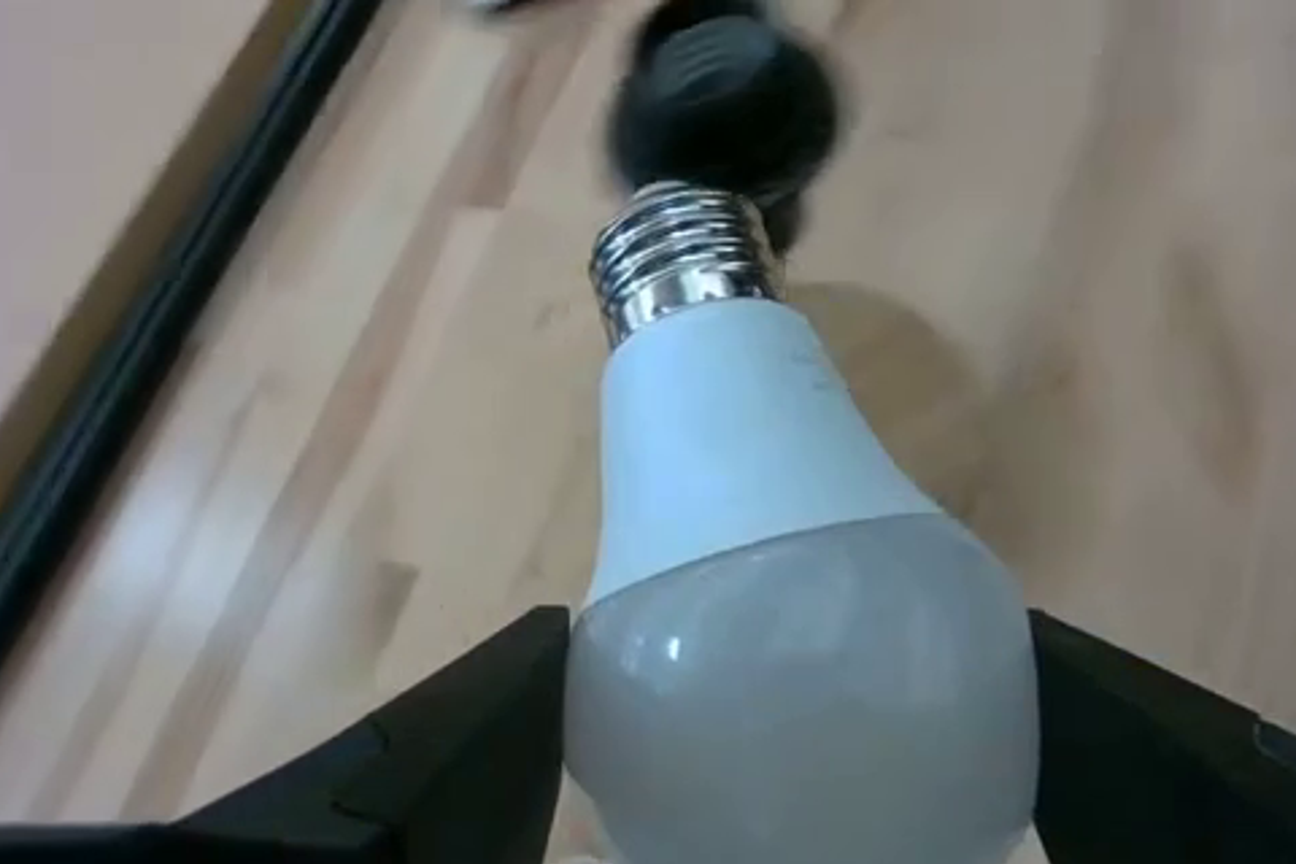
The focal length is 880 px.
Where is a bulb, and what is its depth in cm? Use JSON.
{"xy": [803, 662], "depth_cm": 8.1}
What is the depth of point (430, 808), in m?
0.06
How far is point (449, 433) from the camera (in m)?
0.42
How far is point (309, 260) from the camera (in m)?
0.48
